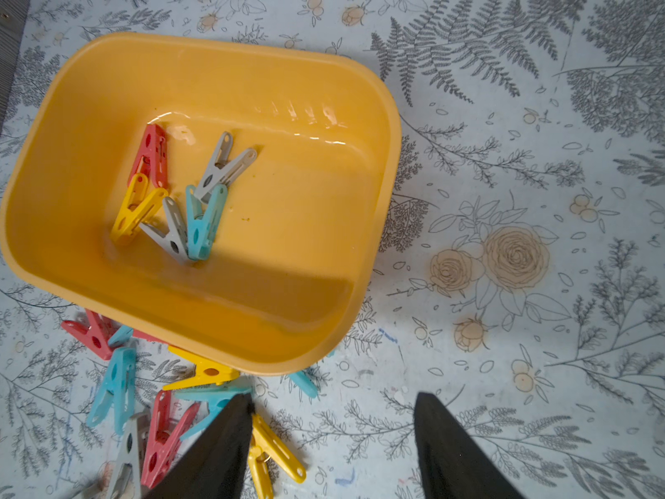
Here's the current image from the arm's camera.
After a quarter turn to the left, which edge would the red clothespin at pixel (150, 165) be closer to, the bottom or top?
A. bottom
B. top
A.
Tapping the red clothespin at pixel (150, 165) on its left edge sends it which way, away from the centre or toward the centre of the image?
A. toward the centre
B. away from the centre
A.
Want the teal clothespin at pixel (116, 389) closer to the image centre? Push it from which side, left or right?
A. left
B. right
A.
